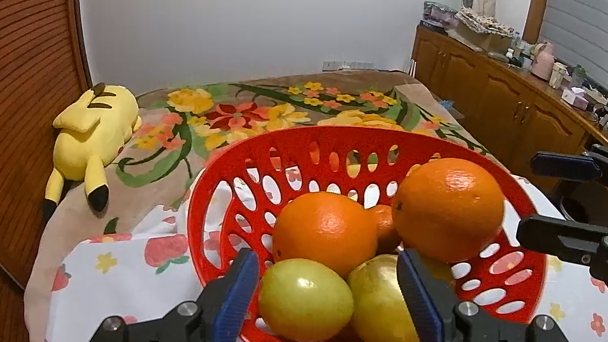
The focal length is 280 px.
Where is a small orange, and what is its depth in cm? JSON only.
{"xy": [328, 228], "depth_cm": 18.2}
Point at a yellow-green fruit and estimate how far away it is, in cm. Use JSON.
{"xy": [305, 302], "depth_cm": 13.1}
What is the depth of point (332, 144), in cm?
26.4
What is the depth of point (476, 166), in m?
0.181
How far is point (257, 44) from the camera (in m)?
1.713
